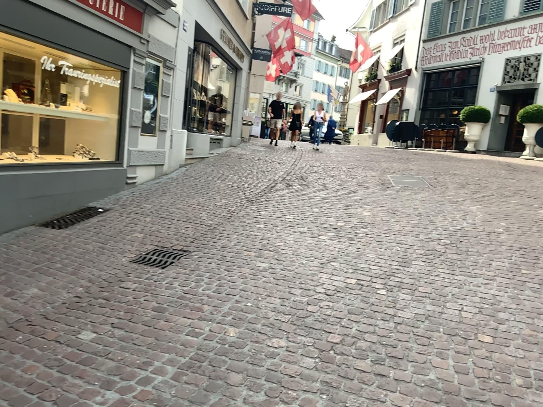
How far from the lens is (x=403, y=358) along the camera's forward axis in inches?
99.6

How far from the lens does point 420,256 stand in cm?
440

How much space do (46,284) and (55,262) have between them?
1.45ft

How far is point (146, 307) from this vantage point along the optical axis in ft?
10.1

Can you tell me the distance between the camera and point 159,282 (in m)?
3.56

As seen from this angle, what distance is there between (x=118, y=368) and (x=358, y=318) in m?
1.53

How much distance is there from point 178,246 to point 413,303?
238 cm

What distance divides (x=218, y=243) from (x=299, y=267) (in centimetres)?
109

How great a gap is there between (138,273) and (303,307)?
4.74ft

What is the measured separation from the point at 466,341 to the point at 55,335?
246cm

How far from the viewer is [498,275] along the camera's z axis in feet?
12.9

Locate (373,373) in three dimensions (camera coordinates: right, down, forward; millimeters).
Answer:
(557, 889, 2377)

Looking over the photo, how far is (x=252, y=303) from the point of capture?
10.5 ft

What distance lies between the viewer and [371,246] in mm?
4746

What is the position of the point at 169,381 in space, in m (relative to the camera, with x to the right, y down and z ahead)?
(-0.48, 0.88, 2.24)

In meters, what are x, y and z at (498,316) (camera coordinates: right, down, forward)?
(1.59, 0.77, 3.11)

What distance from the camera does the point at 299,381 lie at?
2270 millimetres

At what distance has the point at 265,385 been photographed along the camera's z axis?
2221 millimetres
